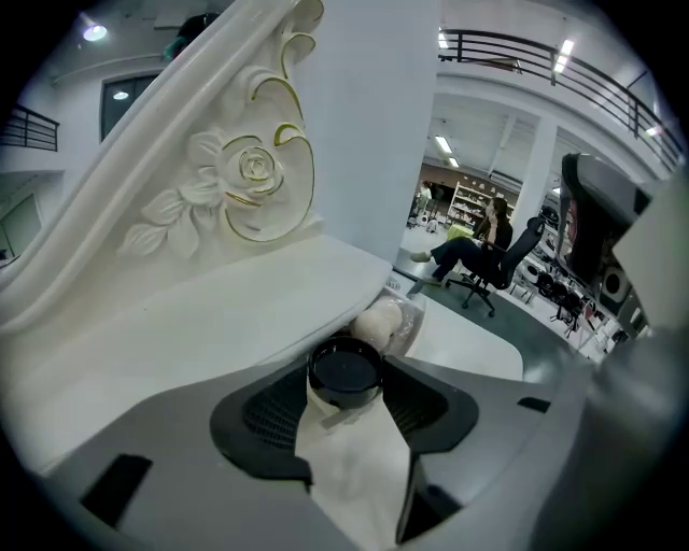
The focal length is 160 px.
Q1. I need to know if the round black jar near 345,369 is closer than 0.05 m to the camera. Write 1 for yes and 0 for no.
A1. 0

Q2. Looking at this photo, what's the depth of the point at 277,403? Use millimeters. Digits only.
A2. 60

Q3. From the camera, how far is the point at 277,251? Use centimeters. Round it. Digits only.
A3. 20

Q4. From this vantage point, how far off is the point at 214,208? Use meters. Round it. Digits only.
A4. 0.12

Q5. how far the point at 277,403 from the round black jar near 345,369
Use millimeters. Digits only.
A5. 45

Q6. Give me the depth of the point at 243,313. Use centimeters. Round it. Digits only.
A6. 12

